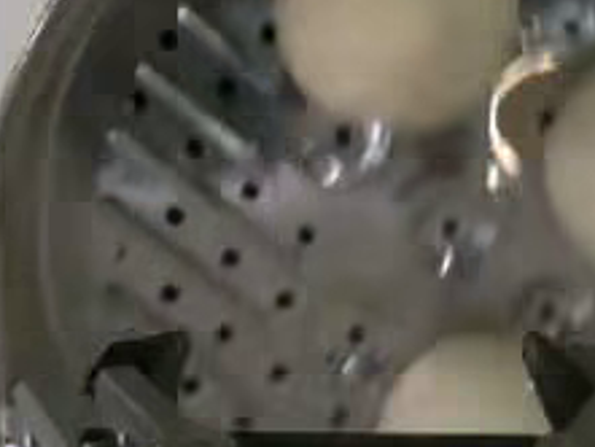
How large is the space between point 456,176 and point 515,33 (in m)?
0.06

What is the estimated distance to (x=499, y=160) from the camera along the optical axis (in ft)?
1.02

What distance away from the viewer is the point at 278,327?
1.054 ft

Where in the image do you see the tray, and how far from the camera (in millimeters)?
(257, 184), 304 millimeters

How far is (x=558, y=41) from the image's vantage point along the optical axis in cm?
30.0

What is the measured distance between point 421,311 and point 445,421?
42 mm

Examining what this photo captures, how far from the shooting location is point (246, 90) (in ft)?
0.96

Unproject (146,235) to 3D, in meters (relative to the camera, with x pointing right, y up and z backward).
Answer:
(-0.052, -0.004, -0.306)

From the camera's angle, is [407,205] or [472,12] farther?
[407,205]

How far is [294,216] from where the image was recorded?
30.9 centimetres

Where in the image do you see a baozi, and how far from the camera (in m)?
(467, 383), 0.304 m

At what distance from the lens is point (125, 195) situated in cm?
30.1

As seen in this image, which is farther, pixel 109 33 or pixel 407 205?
pixel 407 205

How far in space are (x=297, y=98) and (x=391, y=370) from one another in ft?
0.35

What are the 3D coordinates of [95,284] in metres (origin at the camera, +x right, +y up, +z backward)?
(-0.069, -0.020, -0.308)

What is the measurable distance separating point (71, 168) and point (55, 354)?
0.06 metres

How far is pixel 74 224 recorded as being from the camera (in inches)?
11.72

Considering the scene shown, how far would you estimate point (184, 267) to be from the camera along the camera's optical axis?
12.24 inches

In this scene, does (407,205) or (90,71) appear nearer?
(90,71)
